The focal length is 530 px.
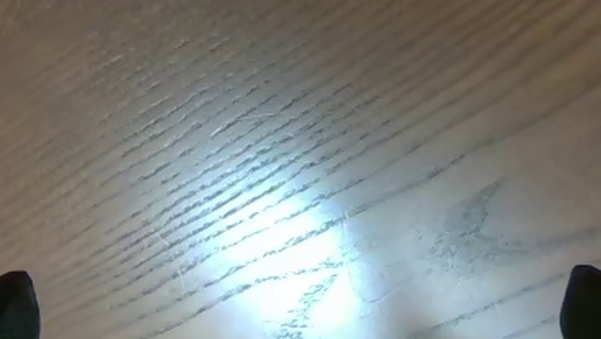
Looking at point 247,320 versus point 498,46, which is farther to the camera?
point 247,320

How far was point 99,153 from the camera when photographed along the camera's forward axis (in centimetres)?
20.1

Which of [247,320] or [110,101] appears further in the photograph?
[247,320]

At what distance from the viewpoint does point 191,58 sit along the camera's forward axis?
0.619 feet

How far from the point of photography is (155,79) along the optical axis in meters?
0.191

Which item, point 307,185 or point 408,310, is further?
point 408,310

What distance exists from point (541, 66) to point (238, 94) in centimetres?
11.4

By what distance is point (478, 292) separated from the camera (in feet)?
0.771

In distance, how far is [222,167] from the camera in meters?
0.206

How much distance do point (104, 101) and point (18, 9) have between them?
4.2cm

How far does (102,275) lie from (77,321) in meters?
0.026

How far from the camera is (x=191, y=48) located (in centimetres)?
18.7

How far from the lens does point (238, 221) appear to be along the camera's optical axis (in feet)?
0.706

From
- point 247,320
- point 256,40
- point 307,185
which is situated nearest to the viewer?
point 256,40

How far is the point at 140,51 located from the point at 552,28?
15.0cm

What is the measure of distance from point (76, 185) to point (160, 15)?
74mm

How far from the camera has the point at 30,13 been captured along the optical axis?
0.179 metres

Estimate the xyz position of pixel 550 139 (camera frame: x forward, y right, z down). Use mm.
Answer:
(209, 98, -12)

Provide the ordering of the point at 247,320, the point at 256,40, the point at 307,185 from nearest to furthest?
the point at 256,40, the point at 307,185, the point at 247,320

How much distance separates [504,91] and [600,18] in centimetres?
4.3

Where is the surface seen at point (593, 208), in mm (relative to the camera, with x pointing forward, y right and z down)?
(222, 121, 16)

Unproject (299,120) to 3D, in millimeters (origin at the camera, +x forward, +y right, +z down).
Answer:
(200, 0, -18)

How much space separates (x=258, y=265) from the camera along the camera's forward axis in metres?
0.224
